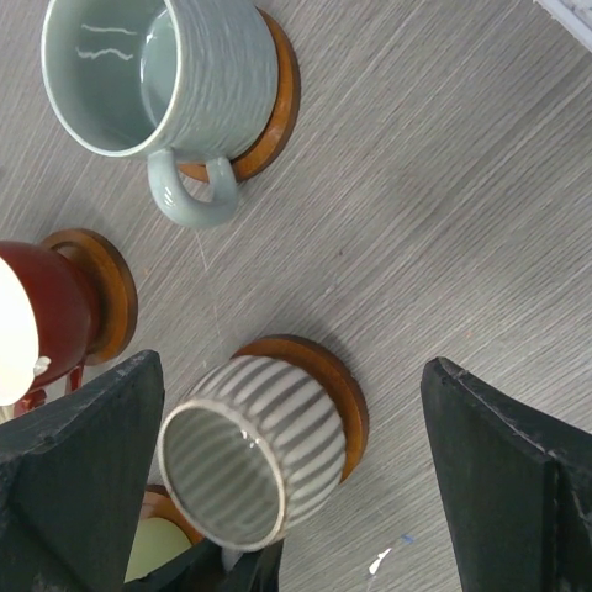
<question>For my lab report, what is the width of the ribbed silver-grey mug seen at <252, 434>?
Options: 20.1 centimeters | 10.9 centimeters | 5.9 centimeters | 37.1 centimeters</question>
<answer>10.9 centimeters</answer>
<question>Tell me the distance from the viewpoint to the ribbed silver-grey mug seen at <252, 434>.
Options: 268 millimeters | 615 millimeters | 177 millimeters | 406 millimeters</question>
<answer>268 millimeters</answer>
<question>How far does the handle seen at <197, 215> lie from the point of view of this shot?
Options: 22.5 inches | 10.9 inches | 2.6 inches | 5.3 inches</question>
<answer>10.9 inches</answer>
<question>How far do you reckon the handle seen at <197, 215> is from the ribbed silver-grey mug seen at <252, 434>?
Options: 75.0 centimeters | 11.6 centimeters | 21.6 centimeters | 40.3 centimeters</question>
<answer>11.6 centimeters</answer>
